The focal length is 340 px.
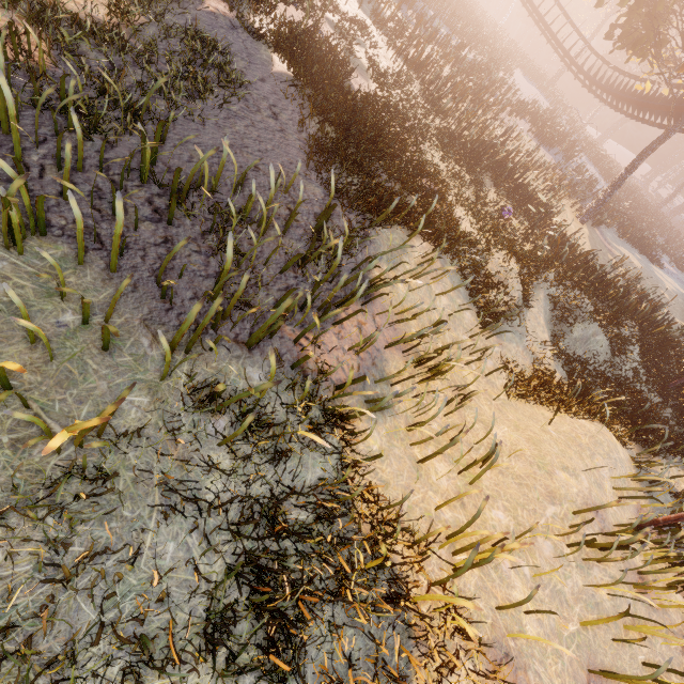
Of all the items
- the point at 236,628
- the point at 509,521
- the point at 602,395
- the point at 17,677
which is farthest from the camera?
the point at 602,395

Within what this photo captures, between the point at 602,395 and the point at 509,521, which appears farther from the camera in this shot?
the point at 602,395

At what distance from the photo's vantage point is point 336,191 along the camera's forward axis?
312 inches

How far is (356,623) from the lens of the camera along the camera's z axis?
13.6 feet

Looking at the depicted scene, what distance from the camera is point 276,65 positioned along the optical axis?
966 centimetres

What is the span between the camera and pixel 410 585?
463cm

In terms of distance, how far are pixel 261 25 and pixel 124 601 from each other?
45.7 ft

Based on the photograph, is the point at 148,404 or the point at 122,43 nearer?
the point at 148,404

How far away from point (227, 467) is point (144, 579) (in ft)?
3.90

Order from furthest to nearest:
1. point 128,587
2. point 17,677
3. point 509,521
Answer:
point 509,521, point 128,587, point 17,677

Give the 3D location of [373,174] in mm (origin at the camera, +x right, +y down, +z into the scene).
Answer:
(849, -4505, 9211)

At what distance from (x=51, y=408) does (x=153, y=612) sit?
6.82ft

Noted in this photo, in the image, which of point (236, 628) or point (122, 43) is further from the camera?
point (122, 43)

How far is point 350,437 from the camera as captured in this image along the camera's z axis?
5074 millimetres

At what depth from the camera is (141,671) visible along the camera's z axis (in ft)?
9.13

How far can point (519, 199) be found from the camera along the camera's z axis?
1828 cm

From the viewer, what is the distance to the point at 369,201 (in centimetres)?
884

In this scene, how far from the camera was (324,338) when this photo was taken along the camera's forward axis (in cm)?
573

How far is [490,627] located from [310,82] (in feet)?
42.0

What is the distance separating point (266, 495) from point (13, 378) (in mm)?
2792

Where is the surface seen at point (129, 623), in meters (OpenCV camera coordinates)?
(-1.76, 2.34, 2.84)

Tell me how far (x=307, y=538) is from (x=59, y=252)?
14.4 feet

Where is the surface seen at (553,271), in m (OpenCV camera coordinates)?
(8.39, -2.78, 13.59)
